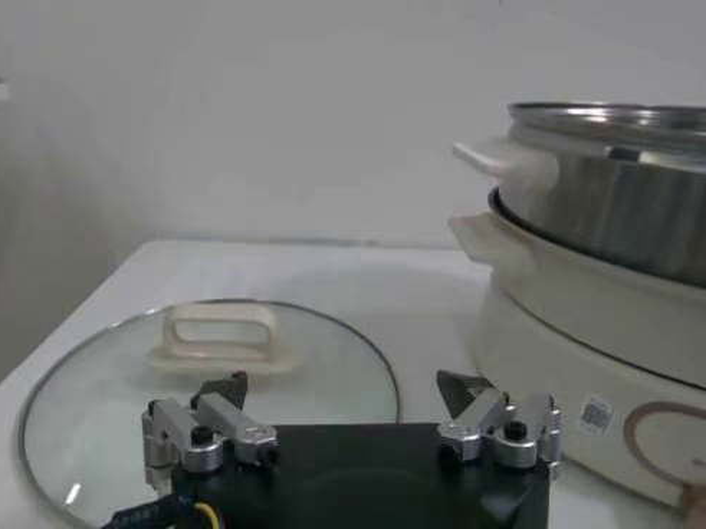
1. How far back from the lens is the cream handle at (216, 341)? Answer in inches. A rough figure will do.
14 in
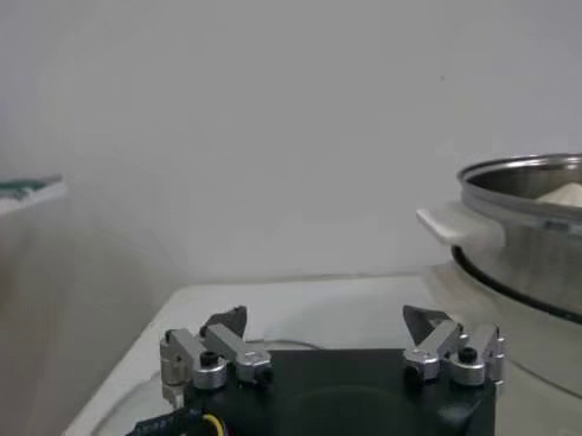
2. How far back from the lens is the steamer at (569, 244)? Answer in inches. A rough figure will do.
9 in
